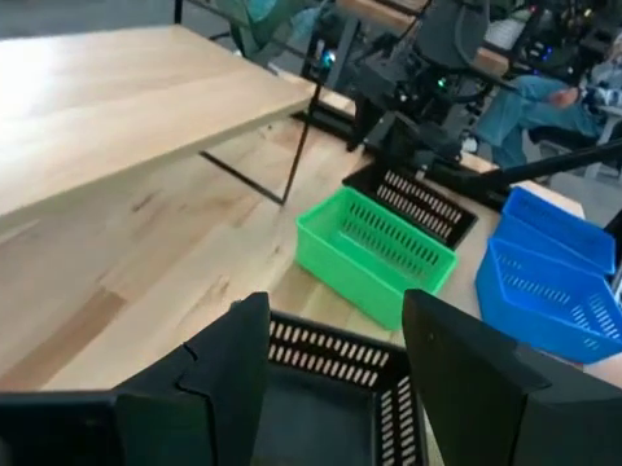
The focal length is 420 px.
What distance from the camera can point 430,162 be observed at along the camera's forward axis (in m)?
0.709

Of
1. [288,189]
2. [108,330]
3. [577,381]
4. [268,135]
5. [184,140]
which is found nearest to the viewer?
[577,381]

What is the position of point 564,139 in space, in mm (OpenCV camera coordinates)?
(1373, -509, 2312)

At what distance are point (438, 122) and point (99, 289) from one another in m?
0.410

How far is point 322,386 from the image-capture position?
357 mm

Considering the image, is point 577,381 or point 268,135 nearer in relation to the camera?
point 577,381

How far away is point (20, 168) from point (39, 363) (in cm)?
15.3

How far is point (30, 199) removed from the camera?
217mm

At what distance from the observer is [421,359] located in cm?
9.2

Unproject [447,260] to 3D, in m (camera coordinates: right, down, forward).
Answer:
(0.152, 0.031, 0.471)

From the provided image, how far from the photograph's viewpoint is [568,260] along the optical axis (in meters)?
0.562

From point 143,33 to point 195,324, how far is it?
0.307 meters

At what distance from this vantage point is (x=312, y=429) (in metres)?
0.326

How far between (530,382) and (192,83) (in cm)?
37.9

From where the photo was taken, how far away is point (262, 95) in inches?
15.88

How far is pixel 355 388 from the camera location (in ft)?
1.191

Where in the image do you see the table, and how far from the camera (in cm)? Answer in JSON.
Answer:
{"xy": [449, 36], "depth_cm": 42.5}

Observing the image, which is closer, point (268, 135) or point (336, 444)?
point (336, 444)
